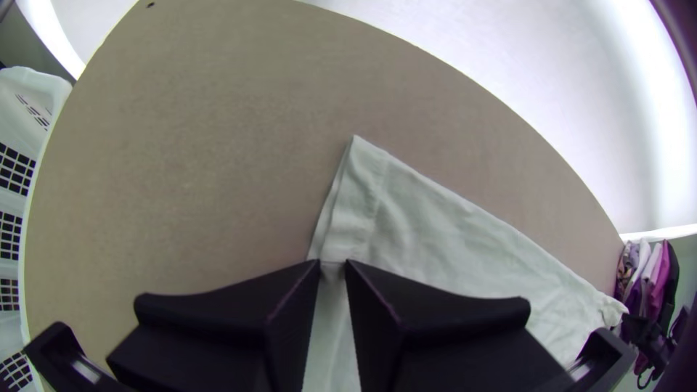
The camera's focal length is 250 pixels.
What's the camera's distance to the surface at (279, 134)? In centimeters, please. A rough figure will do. 12 centimeters
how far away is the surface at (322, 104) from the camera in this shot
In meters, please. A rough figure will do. 0.13 meters
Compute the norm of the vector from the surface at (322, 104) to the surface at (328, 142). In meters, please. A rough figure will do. 0.02 meters
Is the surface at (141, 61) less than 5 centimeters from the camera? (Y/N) N
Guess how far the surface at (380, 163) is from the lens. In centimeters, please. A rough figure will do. 13 centimeters
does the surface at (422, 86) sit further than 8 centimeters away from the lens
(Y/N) Y
